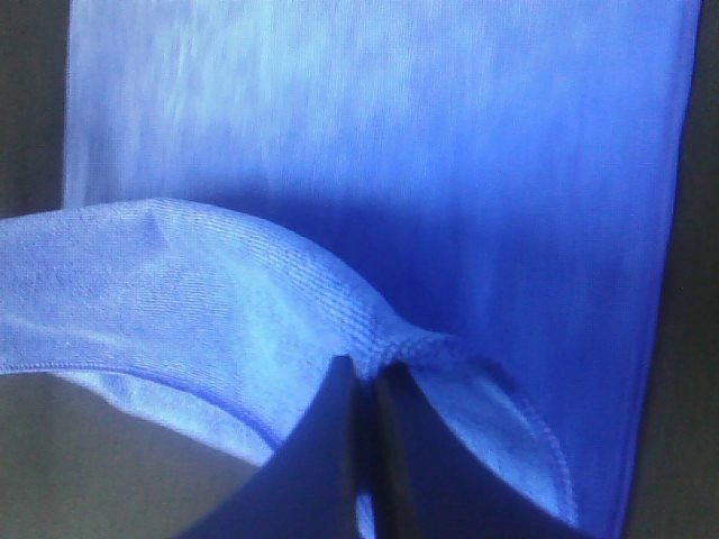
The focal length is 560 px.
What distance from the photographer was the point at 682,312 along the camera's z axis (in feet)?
0.576

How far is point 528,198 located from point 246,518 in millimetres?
154

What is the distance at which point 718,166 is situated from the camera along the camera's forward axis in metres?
0.168

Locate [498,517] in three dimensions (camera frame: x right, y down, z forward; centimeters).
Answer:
(1.5, 3.0, 6.3)

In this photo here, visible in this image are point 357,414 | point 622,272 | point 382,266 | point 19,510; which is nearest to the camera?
point 357,414

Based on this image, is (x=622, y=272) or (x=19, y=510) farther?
(x=19, y=510)

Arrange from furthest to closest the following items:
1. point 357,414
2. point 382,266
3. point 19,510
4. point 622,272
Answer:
point 19,510 → point 382,266 → point 622,272 → point 357,414

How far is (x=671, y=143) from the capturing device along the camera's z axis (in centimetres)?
17.1

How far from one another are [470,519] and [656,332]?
142 mm

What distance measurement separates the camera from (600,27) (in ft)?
0.581

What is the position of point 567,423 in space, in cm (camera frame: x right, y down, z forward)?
(7.1, 5.9, 19.3)

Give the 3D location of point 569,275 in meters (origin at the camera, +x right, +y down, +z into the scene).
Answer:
(0.070, 0.009, 0.188)

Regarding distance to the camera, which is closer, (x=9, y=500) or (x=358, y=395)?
(x=358, y=395)

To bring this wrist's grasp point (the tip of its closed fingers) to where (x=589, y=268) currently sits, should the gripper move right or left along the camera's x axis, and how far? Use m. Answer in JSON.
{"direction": "right", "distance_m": 0.075}

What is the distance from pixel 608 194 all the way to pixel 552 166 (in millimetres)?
20

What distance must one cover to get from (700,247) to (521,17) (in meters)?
0.092

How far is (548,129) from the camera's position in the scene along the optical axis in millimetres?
187

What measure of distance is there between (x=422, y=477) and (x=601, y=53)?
0.154 m

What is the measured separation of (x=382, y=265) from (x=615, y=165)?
0.291 feet

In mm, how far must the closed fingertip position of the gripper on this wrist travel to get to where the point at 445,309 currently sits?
94

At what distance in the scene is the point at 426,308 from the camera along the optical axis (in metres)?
0.212

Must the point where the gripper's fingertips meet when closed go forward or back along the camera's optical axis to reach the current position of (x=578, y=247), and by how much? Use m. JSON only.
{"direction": "forward", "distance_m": 0.066}

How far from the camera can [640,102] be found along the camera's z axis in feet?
0.570

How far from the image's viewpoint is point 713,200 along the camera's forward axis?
0.169 metres

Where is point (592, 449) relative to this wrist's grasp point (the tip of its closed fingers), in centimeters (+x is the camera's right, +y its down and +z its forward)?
(7.8, 3.6, 7.0)

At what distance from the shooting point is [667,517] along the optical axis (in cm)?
18.2

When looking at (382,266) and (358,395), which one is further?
(382,266)
